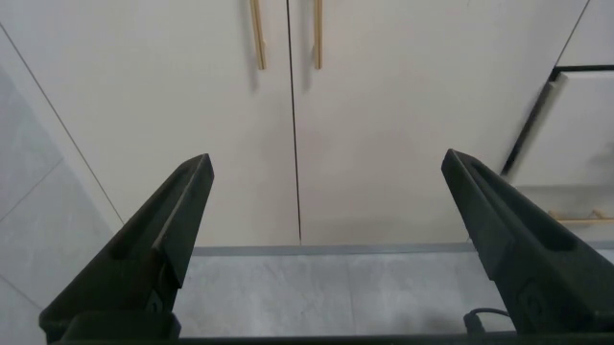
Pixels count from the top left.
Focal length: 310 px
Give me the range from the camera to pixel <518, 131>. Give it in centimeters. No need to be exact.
52 centimeters.

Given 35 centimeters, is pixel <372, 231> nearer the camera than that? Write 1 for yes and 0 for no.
0

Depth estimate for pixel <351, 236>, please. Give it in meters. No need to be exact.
0.68 meters.

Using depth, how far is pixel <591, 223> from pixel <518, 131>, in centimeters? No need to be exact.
34 centimeters.

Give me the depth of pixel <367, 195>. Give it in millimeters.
607 millimeters.

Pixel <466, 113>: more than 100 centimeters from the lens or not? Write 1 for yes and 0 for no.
0

